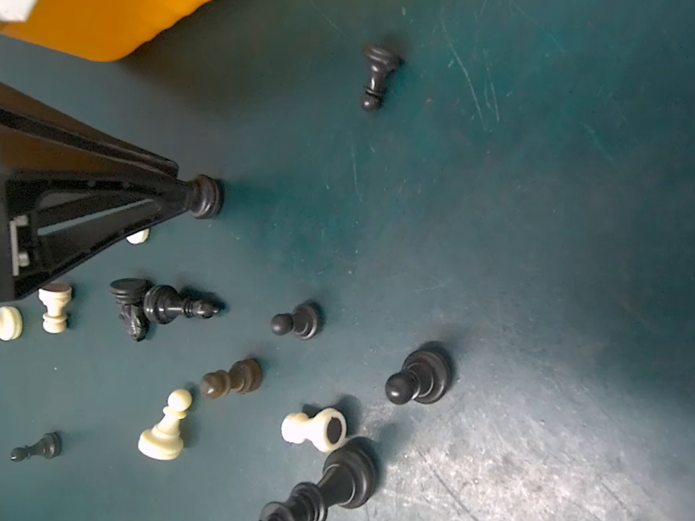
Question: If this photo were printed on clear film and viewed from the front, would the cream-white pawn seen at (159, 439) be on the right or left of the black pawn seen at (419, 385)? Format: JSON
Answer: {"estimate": "left"}

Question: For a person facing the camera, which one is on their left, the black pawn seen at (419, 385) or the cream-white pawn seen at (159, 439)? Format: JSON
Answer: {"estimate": "the black pawn"}

